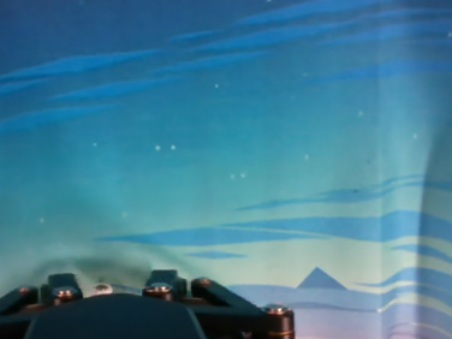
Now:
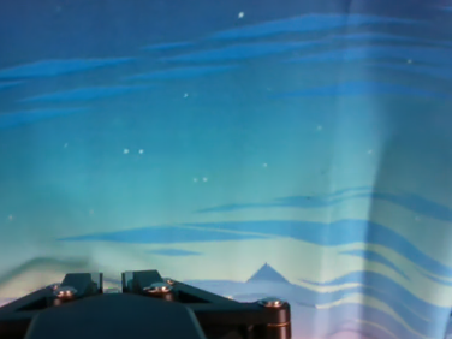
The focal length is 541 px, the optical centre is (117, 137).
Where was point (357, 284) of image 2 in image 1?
[411, 282]
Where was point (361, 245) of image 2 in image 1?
[413, 239]
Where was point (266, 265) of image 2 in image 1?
[317, 268]
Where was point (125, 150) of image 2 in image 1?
[157, 147]
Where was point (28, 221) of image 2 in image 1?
[58, 227]
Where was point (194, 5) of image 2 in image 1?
out of view
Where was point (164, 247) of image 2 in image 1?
[202, 249]
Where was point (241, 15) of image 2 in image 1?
out of view
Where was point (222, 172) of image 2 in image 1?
[260, 166]
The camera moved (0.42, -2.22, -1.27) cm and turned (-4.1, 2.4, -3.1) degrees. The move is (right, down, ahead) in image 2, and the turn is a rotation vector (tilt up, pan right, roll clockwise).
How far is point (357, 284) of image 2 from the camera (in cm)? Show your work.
In image 1: (411, 282)
Lens distortion: small
Without the rotation = (411, 282) rotated by (4.1, -2.4, 3.1) degrees = (371, 253)
Disparity in y = 253 − 284 = -31 px
Pixels from centre = 253 − 137 = 116 px
Depth = (focal length × move down − pixels from centre × move ahead) ÷ disparity = (541 × (-2.22) − 116 × (-1.27)) ÷ (-31) = (-1201.02 − (-147.32)) ÷ (-31) = -1053.7 ÷ (-31) = 34.0 cm
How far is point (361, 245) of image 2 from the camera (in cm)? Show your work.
In image 1: (413, 239)
Lens distortion: small
Without the rotation = (413, 239) rotated by (4.1, -2.4, 3.1) degrees = (376, 212)
Disparity in y = 212 − 245 = -33 px
Pixels from centre = 212 − 137 = 75 px
Depth = (focal length × move down − pixels from centre × move ahead) ÷ disparity = (541 × (-2.22) − 75 × (-1.27)) ÷ (-33) = (-1201.02 − (-95.25)) ÷ (-33) = -1105.77 ÷ (-33) = 33.5 cm
